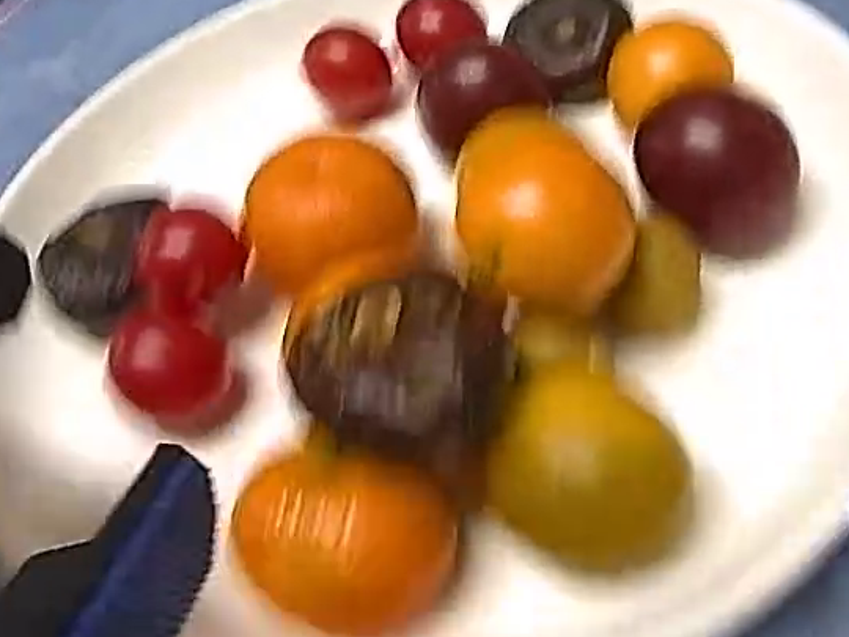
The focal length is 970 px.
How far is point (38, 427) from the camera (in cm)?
21.8
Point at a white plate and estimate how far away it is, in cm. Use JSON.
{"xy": [808, 365], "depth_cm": 21.1}
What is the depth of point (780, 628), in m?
0.173
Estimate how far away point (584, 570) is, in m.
0.180
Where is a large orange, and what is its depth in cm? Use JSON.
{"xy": [546, 224], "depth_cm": 20.4}
